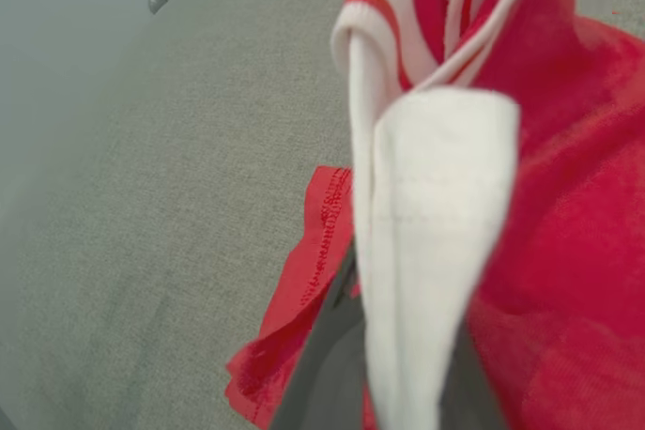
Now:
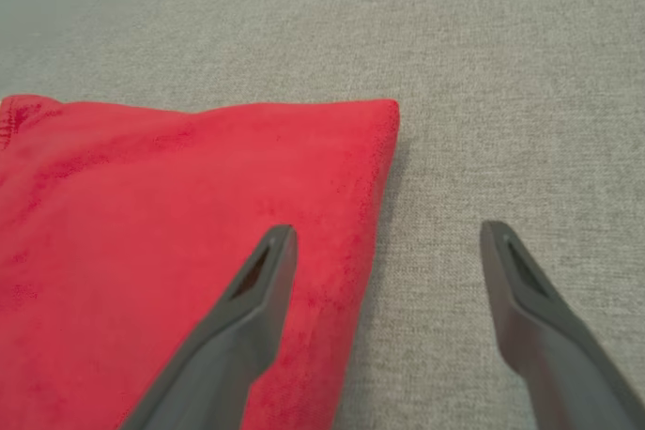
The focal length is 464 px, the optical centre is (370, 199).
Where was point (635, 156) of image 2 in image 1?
out of view
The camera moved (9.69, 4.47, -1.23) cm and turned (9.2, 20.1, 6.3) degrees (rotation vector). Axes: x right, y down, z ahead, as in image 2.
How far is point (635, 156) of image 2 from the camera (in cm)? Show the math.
Match in image 1: out of view, so can't triangulate
Estimated depth ≈ 16.1 cm
